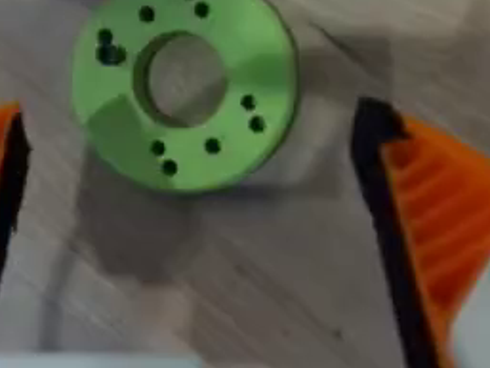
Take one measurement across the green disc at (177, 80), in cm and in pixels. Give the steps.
Physical size: about 8.8 cm
Edges: (73, 80), (296, 80)
Size in the image = 296 - 73 = 223 px
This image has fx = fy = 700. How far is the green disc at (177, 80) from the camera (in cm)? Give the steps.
Depth = focal length * physical size / size in the image = 700 * 8.8 / 223 = 27.6 cm
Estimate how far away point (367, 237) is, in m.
0.275
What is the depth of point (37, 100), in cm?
30.1
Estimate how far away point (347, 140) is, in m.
0.277
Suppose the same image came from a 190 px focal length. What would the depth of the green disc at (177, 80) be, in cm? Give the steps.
Depth = focal length * physical size / size in the image = 190 * 8.8 / 223 = 7.5 cm
